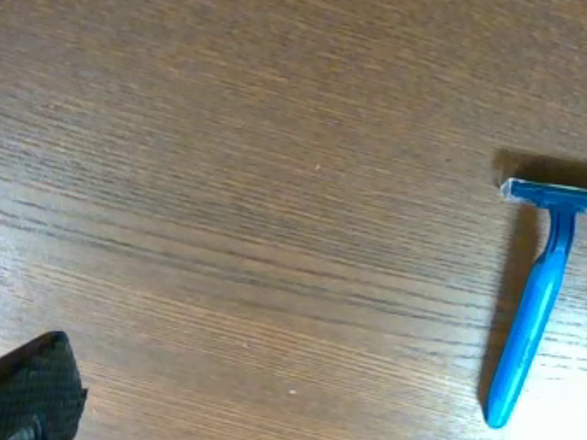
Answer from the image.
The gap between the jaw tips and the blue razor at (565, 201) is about 5.3 inches.
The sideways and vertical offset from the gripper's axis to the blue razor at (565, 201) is 3.1 inches right and 1.2 inches down.
